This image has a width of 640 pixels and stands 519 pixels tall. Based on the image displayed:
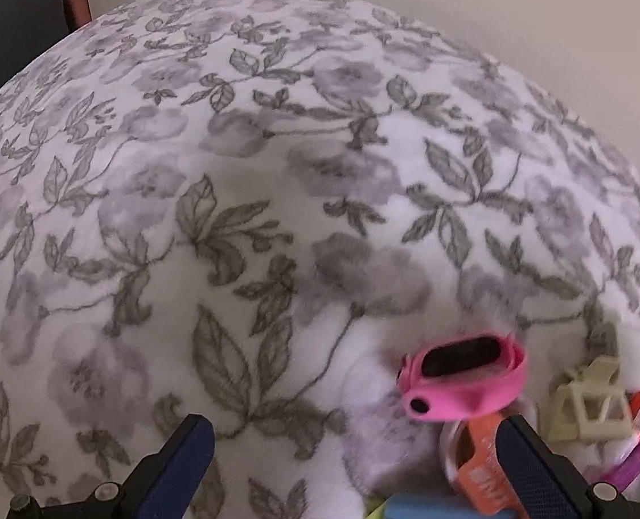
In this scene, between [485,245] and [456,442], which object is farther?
[485,245]

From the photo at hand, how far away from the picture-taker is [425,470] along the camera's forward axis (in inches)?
5.53

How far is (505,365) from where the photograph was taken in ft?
0.442

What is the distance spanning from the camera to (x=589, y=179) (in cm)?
24.8

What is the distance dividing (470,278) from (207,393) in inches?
6.19

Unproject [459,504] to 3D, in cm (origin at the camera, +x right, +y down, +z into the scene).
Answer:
(5.7, 10.1, 11.1)

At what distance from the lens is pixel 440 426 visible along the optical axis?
15.1 centimetres

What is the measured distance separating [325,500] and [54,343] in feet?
0.584

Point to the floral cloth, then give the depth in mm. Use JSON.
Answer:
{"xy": [252, 248], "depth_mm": 193}

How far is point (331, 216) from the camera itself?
0.206 metres

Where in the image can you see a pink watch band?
[463,379]

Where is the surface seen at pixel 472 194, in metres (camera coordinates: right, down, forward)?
(0.103, -0.048, 0.222)

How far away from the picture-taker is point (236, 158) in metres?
0.225

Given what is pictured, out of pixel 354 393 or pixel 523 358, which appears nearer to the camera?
pixel 523 358

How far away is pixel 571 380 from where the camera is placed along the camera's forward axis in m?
0.159

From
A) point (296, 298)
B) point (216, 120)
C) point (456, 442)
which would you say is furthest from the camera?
point (216, 120)

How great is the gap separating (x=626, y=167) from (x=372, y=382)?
1.233ft

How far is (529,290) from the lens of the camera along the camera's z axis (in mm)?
190

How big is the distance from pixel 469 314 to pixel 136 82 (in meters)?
0.352
